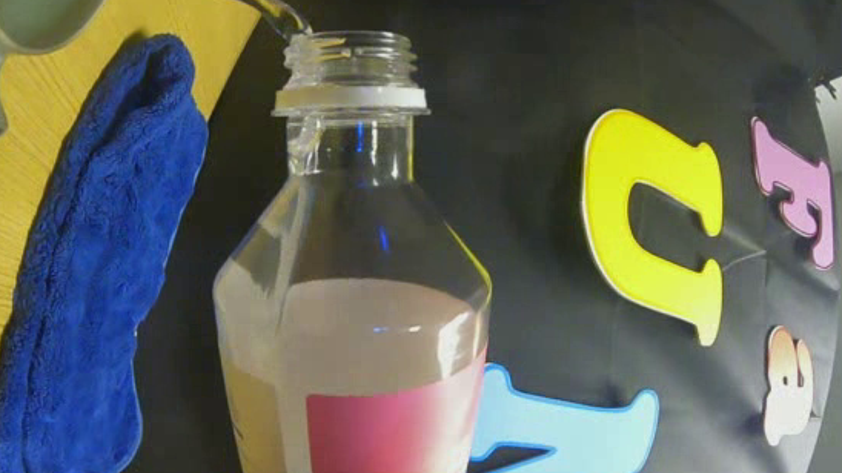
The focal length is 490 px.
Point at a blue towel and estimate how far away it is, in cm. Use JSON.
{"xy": [65, 421], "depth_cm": 25.2}
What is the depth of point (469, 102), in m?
0.578
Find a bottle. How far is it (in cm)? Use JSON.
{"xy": [352, 287], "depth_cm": 8.3}
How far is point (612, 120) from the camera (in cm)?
57.9
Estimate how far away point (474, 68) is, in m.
0.587
